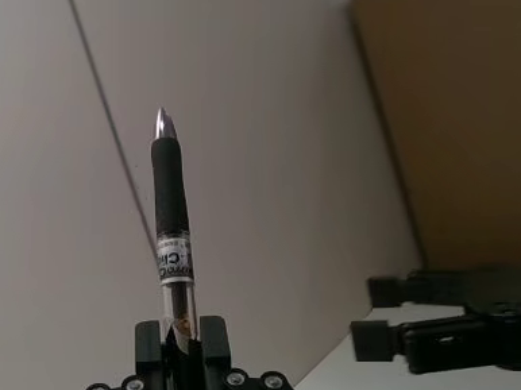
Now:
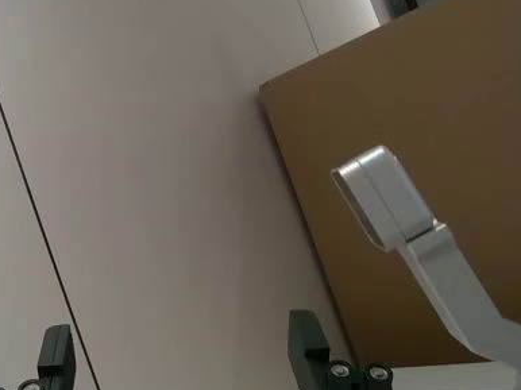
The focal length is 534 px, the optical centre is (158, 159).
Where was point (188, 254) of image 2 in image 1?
[266, 172]
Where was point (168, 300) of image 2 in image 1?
[244, 217]
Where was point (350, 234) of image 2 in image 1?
[441, 156]
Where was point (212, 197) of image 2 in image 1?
[294, 114]
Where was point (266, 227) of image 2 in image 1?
[350, 146]
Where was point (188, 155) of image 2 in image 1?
[270, 70]
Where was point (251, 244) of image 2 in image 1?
[333, 164]
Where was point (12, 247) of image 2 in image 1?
[91, 161]
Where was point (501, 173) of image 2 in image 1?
out of view
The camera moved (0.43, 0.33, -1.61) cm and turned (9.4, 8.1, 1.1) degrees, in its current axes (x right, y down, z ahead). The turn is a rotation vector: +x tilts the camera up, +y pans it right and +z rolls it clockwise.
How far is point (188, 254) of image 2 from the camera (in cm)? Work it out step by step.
Same point in image 1: (266, 172)
Lens distortion: small
Without the rotation = (266, 172) rotated by (-9.4, -8.1, -1.1) degrees = (191, 259)
Shift in y = 259 − 254 = 5 px, too small to triangulate
Estimated depth ≈ 75.9 cm
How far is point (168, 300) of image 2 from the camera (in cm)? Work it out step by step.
Same point in image 1: (244, 217)
Lens distortion: small
Without the rotation = (244, 217) rotated by (-9.4, -8.1, -1.1) degrees = (171, 306)
Shift in y = 306 − 300 = 6 px, too small to triangulate
Estimated depth ≈ 70.0 cm
